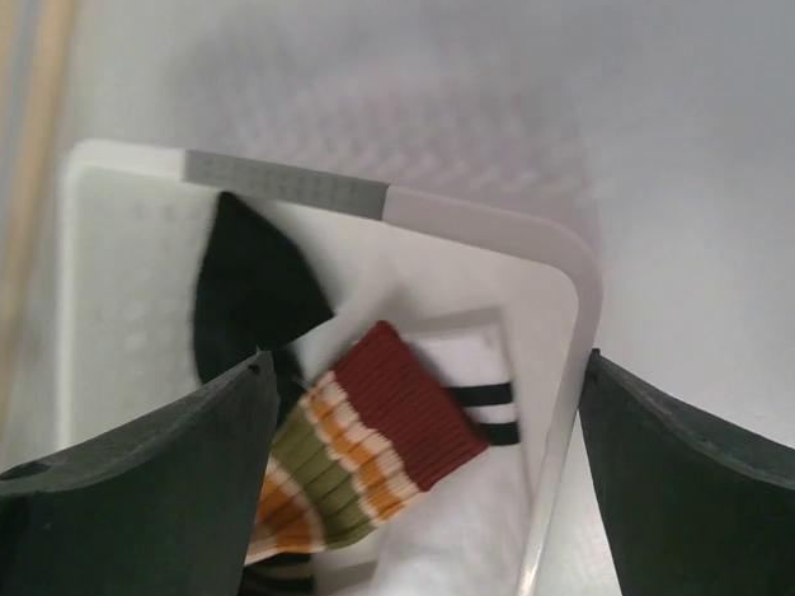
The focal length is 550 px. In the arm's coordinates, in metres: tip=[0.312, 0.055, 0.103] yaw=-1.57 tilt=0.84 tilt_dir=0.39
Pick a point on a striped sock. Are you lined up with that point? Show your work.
Striped sock: at (380, 433)
Going straight down, the gripper lands at: (509, 316)
Offset right in the image ≈ -0.052 m
Offset up in the image ≈ -0.053 m
Image right, in the arm's axes = (cos(yaw), sin(yaw)) = (cos(-1.57), sin(-1.57)) = (0.001, -1.000)
Image up, in the arm's axes = (-sin(yaw), cos(yaw)) = (1.000, 0.001)
Move = offset right × image right + offset up × image up = -0.052 × (0.001, -1.000) + (-0.053) × (1.000, 0.001) = (-0.053, 0.052) m
New position = tip + move = (0.312, 0.055) + (-0.053, 0.052) = (0.259, 0.107) m
Distance to move = √((-0.053)² + 0.052²) = 0.074 m
Lined up (within 0.02 m)? 0.074 ≥ 0.02, so no
